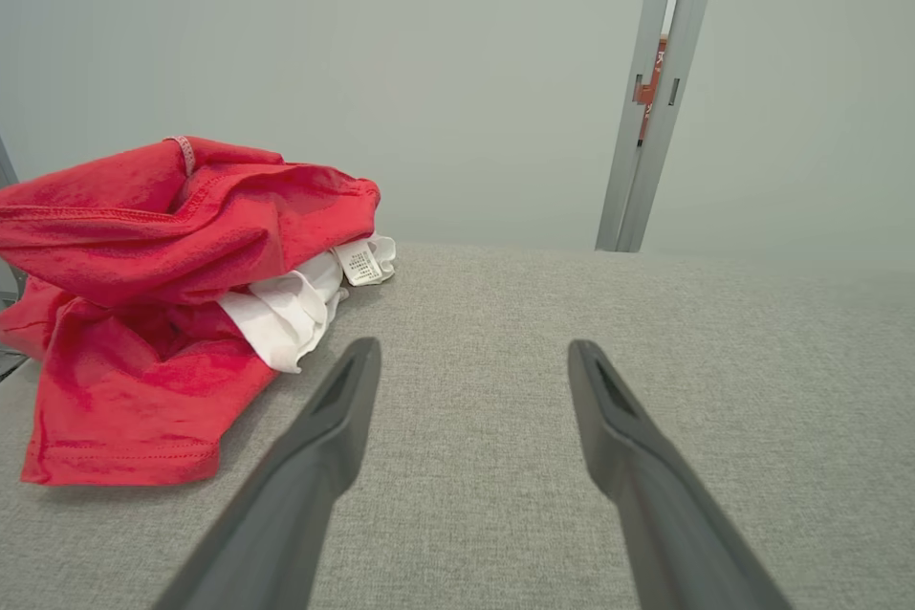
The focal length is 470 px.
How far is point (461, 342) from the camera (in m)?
0.309
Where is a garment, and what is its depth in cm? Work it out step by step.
Location: (168, 223)
Edges: (155, 144), (223, 431)
Span in the image = √((223 − 155)² + (431 − 144)²) = 295 px
True span ≈ 15.3 cm
Distance from the camera = focal length × true span ÷ span in the image = 470 × 15.3 ÷ 295 = 24.4 cm
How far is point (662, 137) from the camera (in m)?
0.677
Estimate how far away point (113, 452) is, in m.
0.211
